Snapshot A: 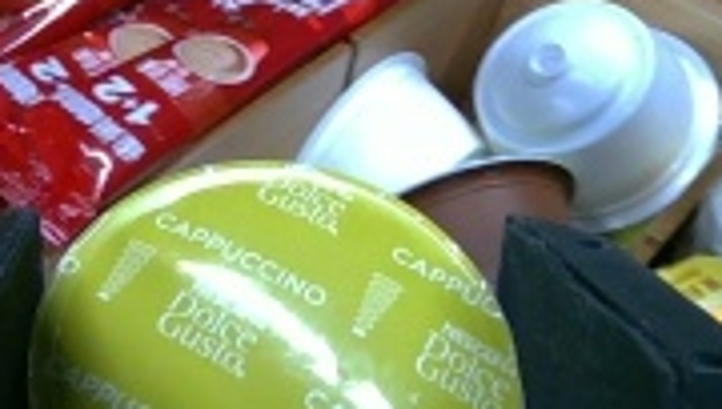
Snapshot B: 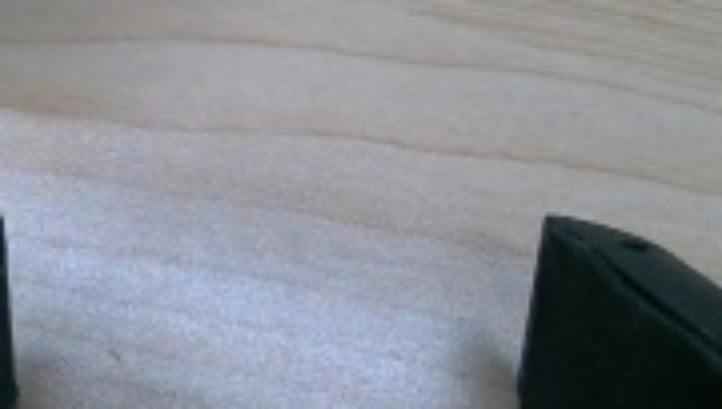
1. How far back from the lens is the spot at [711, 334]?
2.8 inches
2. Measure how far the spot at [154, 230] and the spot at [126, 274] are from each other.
0.3 inches
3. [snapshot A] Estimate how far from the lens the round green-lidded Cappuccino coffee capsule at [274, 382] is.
3.0 inches
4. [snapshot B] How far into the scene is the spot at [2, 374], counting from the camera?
3.3 inches
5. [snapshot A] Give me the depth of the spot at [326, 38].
7.4 inches
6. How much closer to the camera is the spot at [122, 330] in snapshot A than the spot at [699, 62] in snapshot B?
2.6 inches
